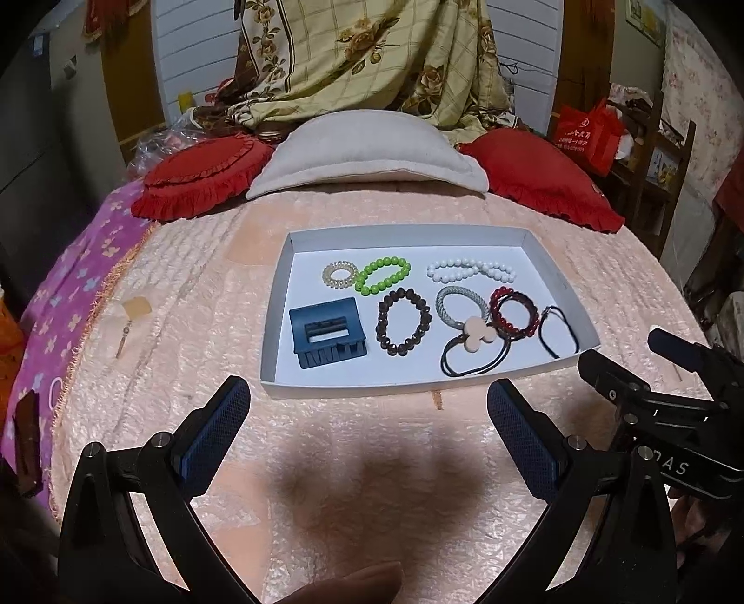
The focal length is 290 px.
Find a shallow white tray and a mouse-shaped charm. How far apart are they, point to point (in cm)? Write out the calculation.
Shallow white tray: pixel (507, 233), depth: about 36.3 cm
Mouse-shaped charm: pixel (477, 331), depth: about 26.5 cm
Difference across the image: about 15.7 cm
Depth difference = 36.3 - 26.5 = 9.8 cm
Straight-line distance = sqrt(difference across the image^2 + depth difference^2) = sqrt(15.7^2 + 9.8^2) = 18.5 cm
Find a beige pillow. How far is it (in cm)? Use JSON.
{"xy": [368, 154], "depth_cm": 43.5}
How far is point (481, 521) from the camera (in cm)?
15.8
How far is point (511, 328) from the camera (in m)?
0.271
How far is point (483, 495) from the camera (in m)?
0.173
